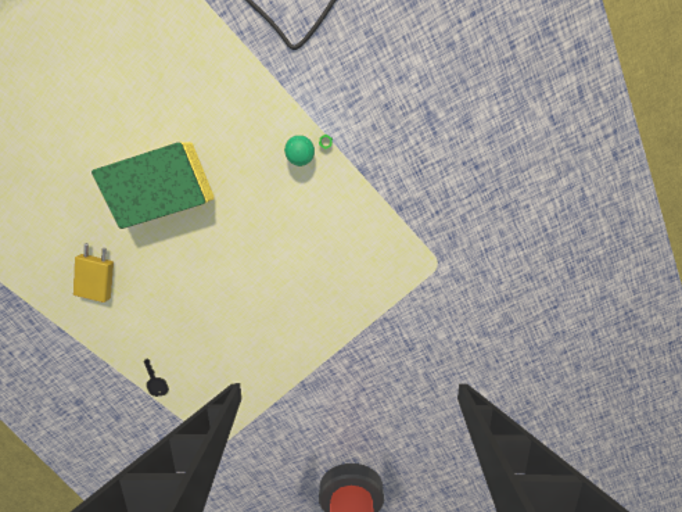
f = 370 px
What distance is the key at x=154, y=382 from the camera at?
461 mm
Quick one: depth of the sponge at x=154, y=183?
356 mm
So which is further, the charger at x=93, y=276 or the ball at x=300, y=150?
The charger
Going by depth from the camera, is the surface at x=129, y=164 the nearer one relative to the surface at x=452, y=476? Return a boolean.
True
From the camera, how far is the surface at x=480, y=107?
360 mm
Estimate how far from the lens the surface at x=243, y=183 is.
386 mm
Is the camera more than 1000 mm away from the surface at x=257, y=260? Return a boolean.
False
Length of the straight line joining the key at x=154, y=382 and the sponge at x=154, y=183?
256 mm
